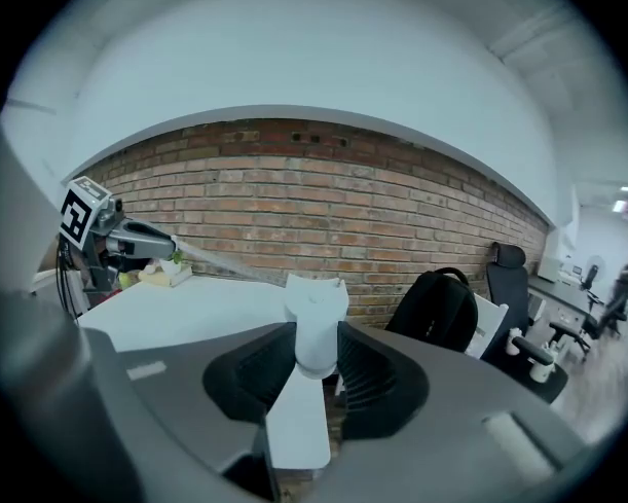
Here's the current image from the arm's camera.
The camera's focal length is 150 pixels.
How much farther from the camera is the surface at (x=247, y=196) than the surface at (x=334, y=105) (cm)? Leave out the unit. 19.3
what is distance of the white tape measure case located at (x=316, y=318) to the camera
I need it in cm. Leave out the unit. 10.5
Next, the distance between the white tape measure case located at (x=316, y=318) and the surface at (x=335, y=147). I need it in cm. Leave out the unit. 66.0
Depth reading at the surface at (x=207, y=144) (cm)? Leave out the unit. 52.8
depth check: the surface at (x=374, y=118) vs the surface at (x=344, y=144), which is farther surface at (x=344, y=144)
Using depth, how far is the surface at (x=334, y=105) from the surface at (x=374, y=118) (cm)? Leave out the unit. 14.8
